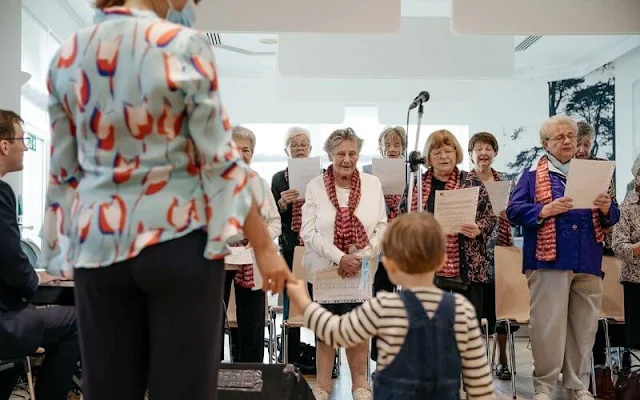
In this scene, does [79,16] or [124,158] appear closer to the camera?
[124,158]

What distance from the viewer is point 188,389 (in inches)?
55.1

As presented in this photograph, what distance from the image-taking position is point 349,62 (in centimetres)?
735

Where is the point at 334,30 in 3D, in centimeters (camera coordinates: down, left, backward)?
(-120, -10, -524)

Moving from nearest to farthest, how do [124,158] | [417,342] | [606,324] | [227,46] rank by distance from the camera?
1. [124,158]
2. [417,342]
3. [606,324]
4. [227,46]

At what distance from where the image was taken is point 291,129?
17.6 ft

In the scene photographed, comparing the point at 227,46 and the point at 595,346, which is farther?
the point at 227,46

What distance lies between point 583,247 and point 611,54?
5.82 m

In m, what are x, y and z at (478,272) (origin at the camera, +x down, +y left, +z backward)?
(0.40, -0.87, -4.09)

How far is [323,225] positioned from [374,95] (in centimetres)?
614

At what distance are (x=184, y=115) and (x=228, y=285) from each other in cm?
307

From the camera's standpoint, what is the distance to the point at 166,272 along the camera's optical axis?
4.42 feet

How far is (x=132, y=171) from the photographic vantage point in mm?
1359

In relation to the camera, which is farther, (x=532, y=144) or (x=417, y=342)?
(x=532, y=144)

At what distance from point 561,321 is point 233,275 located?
1.84 meters

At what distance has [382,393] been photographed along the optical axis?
2.00m

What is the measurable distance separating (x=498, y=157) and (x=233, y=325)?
6199mm

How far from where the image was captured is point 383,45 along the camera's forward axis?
7371 millimetres

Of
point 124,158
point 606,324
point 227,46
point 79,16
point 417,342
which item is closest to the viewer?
point 124,158

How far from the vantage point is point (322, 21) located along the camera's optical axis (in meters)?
5.23

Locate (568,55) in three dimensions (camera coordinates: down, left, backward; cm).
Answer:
(-180, -310, -926)

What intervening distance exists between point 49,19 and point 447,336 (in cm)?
617

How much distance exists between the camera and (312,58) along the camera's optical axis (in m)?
7.33
